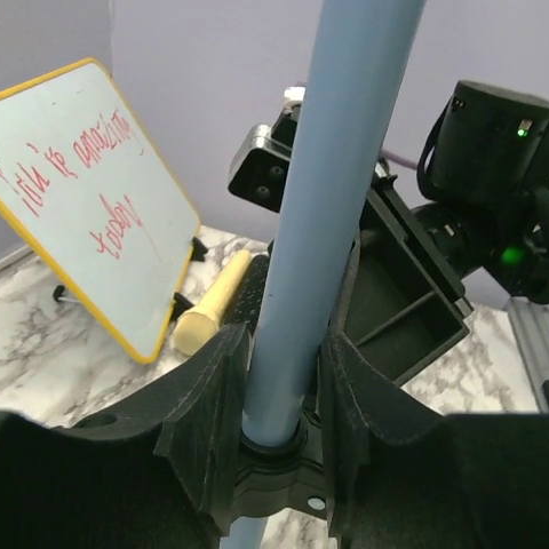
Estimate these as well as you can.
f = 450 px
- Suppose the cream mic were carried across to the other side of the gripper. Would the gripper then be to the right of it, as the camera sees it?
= no
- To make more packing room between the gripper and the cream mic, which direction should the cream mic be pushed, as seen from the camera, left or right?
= left
